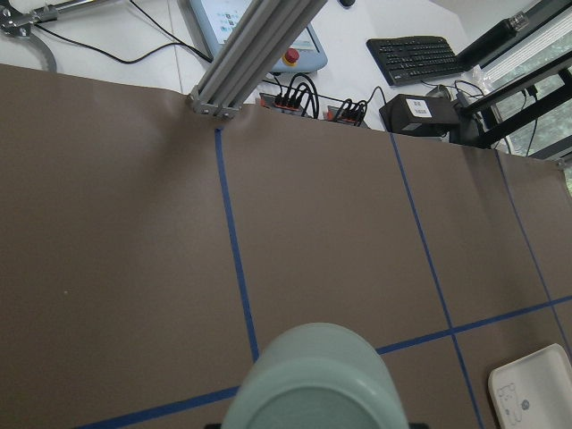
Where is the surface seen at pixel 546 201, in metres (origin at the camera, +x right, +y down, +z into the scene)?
(0.718, -0.041, 1.141)

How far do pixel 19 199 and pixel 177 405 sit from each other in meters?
0.27

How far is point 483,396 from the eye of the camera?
0.70 metres

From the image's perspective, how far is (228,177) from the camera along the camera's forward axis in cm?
57.8

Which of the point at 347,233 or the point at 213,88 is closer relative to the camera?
the point at 213,88

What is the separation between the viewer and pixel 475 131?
46.85 inches

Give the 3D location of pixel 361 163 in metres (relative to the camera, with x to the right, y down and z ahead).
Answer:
(0.137, -0.097, 0.753)

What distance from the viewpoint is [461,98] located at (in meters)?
1.17

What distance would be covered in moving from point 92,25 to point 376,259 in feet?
1.97

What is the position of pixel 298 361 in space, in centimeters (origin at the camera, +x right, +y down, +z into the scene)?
(0.4, 4.8, 13.7)

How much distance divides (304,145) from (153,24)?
355mm

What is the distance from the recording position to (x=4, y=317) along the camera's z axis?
381mm

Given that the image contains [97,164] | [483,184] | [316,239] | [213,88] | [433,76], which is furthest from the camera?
[433,76]

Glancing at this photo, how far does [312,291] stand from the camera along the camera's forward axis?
23.09 inches

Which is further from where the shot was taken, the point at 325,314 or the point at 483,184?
the point at 483,184

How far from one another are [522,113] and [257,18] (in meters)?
0.95

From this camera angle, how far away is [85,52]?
0.65 metres

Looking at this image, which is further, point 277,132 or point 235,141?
point 277,132

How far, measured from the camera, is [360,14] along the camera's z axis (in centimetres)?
116.7

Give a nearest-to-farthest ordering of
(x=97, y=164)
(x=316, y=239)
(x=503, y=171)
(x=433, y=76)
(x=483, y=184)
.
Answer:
(x=97, y=164)
(x=316, y=239)
(x=483, y=184)
(x=503, y=171)
(x=433, y=76)

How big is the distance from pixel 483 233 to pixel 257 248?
572 mm

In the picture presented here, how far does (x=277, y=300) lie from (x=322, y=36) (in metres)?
0.74

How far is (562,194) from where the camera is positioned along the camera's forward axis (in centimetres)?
122.8
